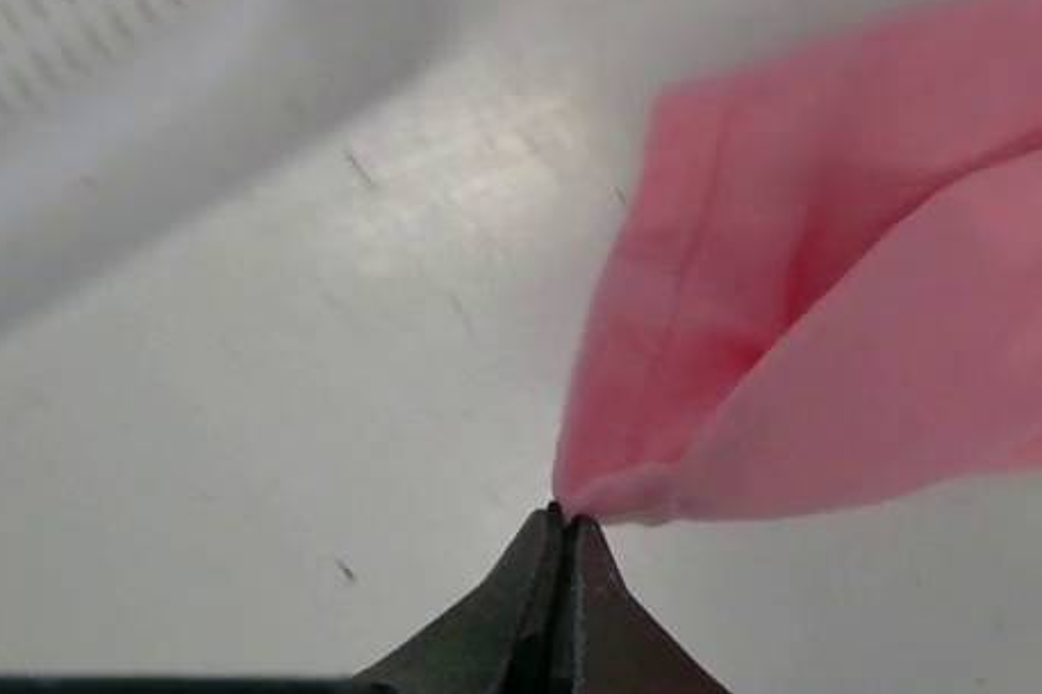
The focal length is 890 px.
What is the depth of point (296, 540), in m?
0.322
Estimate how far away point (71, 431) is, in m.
0.310
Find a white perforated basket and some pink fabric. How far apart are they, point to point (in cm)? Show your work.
White perforated basket: at (58, 12), depth: about 26.5 cm
Pink fabric: at (1013, 228), depth: about 26.9 cm
Offset in the image plane: about 29.6 cm
Depth offset = 26.9 - 26.5 = 0.4 cm
Total distance = sqrt(offset in the image plane^2 + depth offset^2) = sqrt(29.6^2 + 0.4^2) = 29.6 cm
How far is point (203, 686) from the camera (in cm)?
3.4
